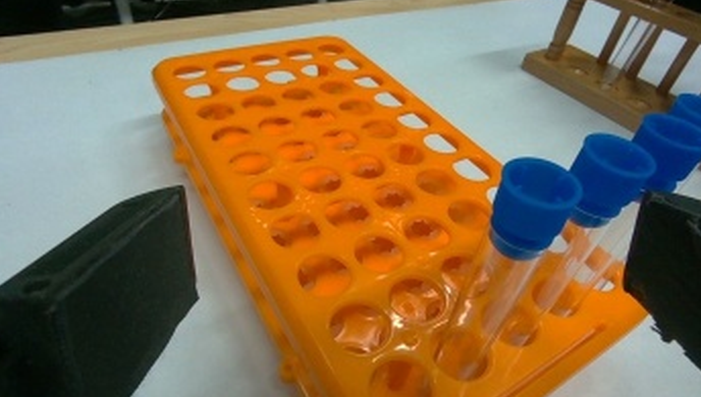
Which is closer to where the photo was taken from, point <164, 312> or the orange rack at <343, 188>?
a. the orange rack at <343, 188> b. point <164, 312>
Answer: b
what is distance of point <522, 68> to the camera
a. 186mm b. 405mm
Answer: b
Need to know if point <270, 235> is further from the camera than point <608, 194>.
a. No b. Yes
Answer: b
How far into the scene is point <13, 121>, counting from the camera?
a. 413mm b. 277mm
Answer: b
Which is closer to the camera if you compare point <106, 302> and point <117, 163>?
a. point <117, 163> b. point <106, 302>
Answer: b
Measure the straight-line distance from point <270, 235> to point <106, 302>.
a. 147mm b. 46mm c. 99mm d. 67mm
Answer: c
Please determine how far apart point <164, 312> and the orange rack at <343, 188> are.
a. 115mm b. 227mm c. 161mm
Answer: a
